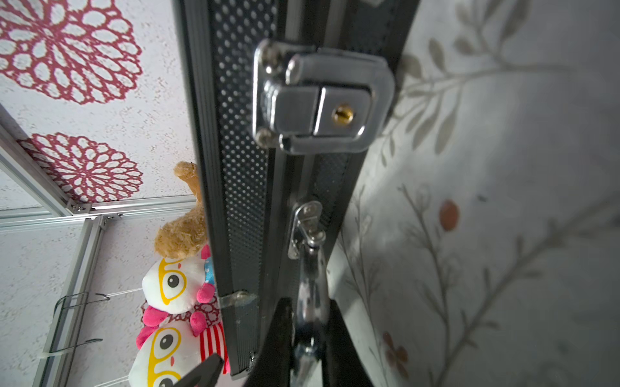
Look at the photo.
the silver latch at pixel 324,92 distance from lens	6.2cm
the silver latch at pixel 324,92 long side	4.3cm
